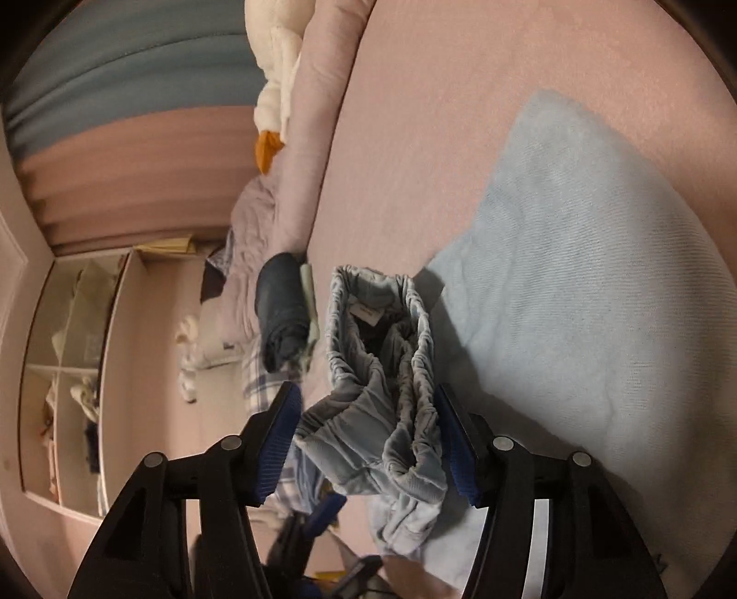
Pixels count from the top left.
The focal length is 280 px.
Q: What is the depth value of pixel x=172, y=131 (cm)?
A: 91.7 cm
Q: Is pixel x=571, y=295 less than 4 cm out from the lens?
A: No
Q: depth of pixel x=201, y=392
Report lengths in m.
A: 1.203 m
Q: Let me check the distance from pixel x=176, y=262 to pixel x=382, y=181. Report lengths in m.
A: 1.760 m
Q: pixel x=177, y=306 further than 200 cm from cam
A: No
